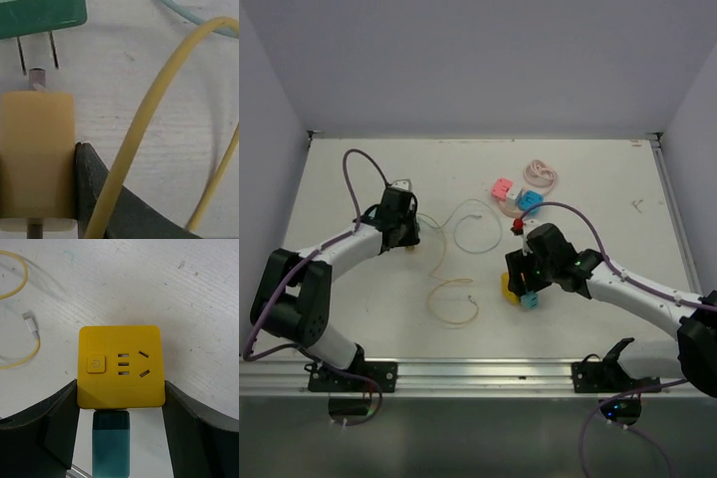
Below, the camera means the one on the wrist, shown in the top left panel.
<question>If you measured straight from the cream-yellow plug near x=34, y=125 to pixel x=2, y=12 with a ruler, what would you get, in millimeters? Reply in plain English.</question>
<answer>distance from the cream-yellow plug near x=34, y=125 to pixel x=2, y=12 is roughly 43 millimeters</answer>
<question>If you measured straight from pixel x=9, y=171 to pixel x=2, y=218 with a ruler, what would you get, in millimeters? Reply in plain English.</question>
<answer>distance from pixel x=9, y=171 to pixel x=2, y=218 is roughly 14 millimeters</answer>
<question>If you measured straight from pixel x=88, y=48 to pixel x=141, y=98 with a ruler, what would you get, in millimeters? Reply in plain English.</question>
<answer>distance from pixel x=88, y=48 to pixel x=141, y=98 is roughly 33 millimeters</answer>
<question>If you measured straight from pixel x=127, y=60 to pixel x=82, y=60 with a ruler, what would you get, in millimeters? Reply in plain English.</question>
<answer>distance from pixel x=127, y=60 to pixel x=82, y=60 is roughly 20 millimeters</answer>
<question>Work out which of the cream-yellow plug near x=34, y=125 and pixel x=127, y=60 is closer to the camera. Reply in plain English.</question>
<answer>The nearer to the camera, of the cream-yellow plug near x=34, y=125 and pixel x=127, y=60, is the cream-yellow plug near x=34, y=125.</answer>
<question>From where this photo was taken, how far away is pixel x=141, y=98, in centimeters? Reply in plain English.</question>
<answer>The range from the camera to pixel x=141, y=98 is 19.0 centimeters.</answer>
